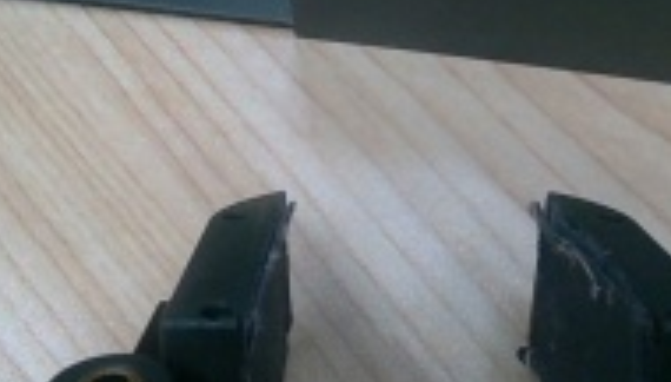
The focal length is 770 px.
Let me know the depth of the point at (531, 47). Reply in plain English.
Approximately 13.2 centimetres.
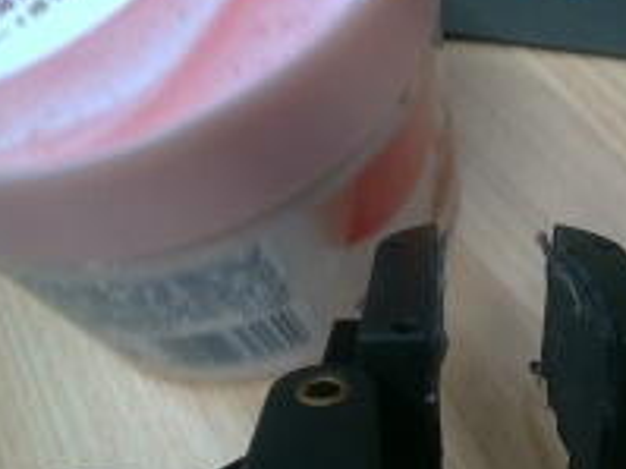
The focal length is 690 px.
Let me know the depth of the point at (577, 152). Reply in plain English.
Approximately 14.6 centimetres.
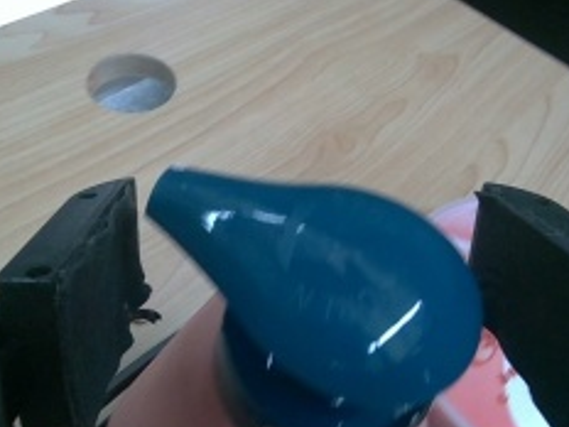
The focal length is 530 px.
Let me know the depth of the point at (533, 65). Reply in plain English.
Approximately 37.3 centimetres.
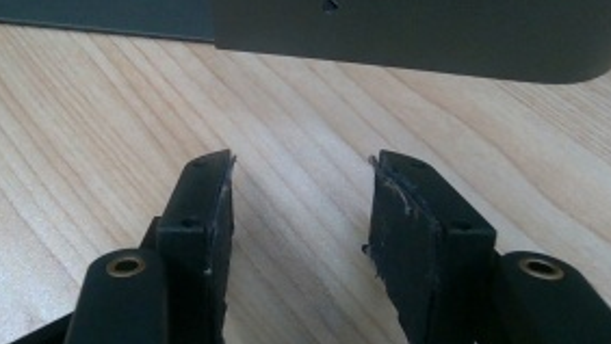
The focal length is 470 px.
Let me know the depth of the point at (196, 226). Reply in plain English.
Approximately 6.5 centimetres.
